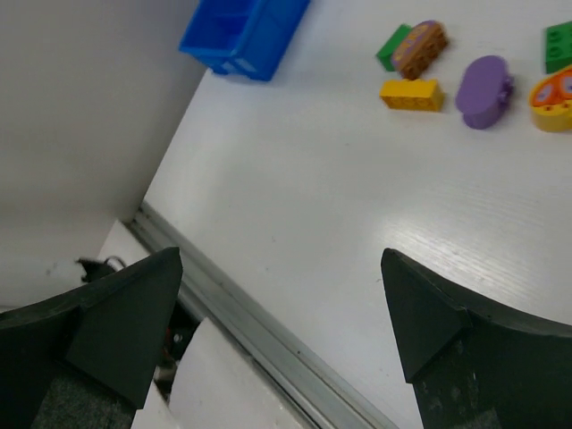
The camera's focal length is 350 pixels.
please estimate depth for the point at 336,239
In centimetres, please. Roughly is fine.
Approximately 42 centimetres.
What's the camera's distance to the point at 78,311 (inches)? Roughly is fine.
It's about 3 inches away.
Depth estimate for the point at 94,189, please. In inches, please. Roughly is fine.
The depth is 28 inches.
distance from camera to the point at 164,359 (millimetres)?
538 millimetres from the camera.
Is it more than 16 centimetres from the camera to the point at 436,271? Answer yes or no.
Yes.
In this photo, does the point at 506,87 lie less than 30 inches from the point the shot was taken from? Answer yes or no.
Yes.
